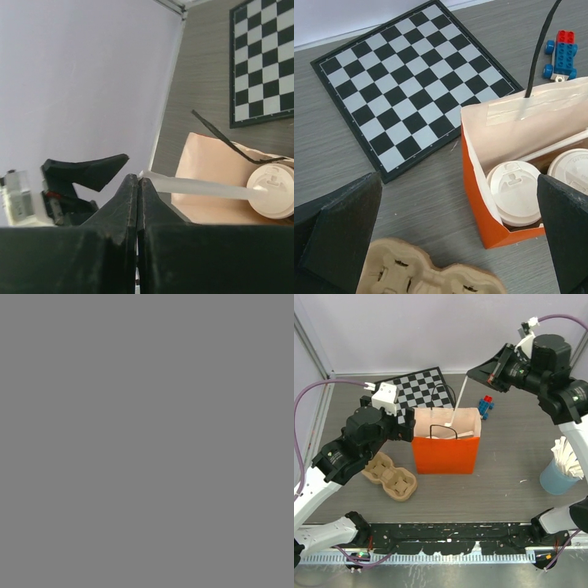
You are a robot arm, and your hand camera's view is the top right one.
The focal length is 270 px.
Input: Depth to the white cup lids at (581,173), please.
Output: 351 mm
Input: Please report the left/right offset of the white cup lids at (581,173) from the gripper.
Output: right: 160 mm
